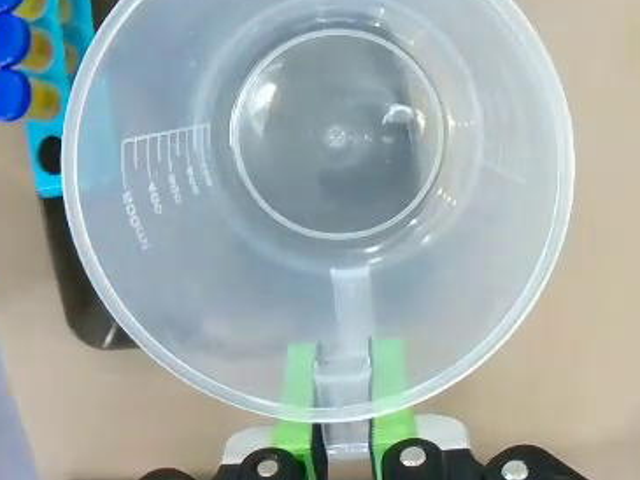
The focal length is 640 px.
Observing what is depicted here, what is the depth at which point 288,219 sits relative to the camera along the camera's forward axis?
18.6 cm

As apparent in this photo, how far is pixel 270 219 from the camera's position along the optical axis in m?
0.18

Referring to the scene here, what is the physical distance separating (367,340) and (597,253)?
0.39m

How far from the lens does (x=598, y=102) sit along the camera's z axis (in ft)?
1.46

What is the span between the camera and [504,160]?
13.5 cm

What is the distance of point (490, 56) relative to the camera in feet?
0.38

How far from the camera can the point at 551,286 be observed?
48.0cm

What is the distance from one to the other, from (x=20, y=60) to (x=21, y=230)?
18.6cm

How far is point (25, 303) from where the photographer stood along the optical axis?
0.51 meters

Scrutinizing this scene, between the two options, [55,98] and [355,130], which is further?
[55,98]

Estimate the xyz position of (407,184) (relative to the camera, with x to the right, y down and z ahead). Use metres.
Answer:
(0.025, -0.015, 0.178)

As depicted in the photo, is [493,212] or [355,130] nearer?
[493,212]

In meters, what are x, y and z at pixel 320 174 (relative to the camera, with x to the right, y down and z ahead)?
(0.000, -0.019, 0.181)

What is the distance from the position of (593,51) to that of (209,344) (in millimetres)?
420

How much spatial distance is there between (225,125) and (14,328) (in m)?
0.44

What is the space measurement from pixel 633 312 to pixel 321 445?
0.44 metres

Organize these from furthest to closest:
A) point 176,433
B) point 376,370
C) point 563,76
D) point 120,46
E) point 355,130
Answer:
point 176,433, point 563,76, point 355,130, point 376,370, point 120,46

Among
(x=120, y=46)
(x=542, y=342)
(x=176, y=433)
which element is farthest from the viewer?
(x=176, y=433)

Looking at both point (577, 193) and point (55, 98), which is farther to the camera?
point (577, 193)

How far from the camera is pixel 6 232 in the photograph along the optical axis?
0.50 meters

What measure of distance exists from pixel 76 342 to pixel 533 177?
19.03 inches

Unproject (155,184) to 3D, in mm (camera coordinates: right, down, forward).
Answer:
(-36, -12, 137)

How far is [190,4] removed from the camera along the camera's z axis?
4.54 inches
